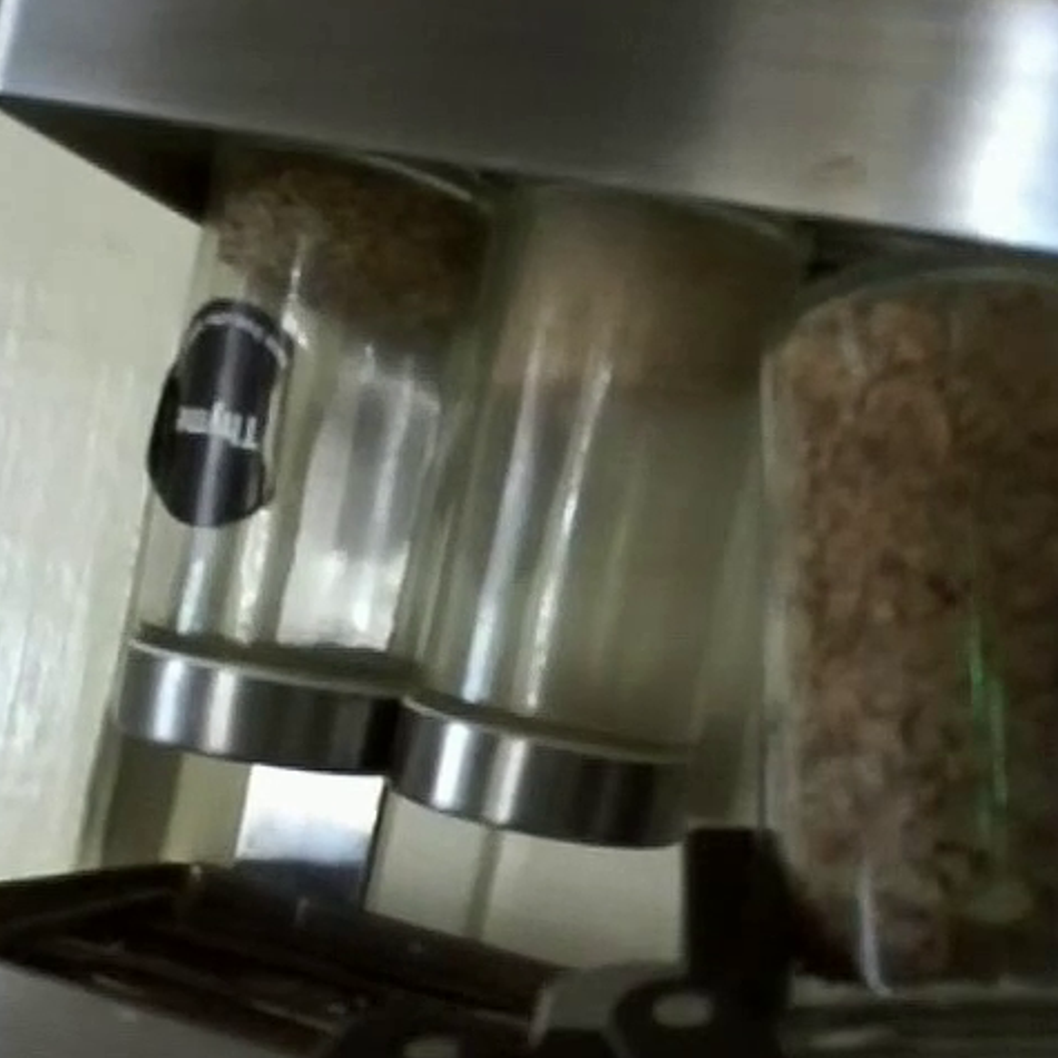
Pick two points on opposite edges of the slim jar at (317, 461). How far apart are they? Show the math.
Real size ≈ 4.1 cm
Edges: (152, 431), (433, 482)
Size in the image = sqrt((433 - 152)^2 + (482 - 431)^2) = 286 px
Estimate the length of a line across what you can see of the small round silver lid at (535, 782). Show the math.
Real size ≈ 4.2 cm
Edges: (394, 751), (681, 815)
Size in the image = sqrt((681 - 394)^2 + (815 - 751)^2) = 294 px
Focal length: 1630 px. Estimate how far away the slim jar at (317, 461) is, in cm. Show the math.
Depth = focal length * real size / size in the image = 1630 * 4.1 / 286 = 23.4 cm
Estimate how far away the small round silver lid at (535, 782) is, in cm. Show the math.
Depth = focal length * real size / size in the image = 1630 * 4.2 / 294 = 23.3 cm
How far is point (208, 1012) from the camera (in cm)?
20.8
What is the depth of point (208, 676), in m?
0.23
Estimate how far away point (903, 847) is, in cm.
14.9
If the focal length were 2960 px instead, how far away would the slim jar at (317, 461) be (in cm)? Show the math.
Depth = focal length * real size / size in the image = 2960 * 4.1 / 286 = 42.4 cm
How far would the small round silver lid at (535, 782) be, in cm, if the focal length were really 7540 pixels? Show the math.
Depth = focal length * real size / size in the image = 7540 * 4.2 / 294 = 107.7 cm
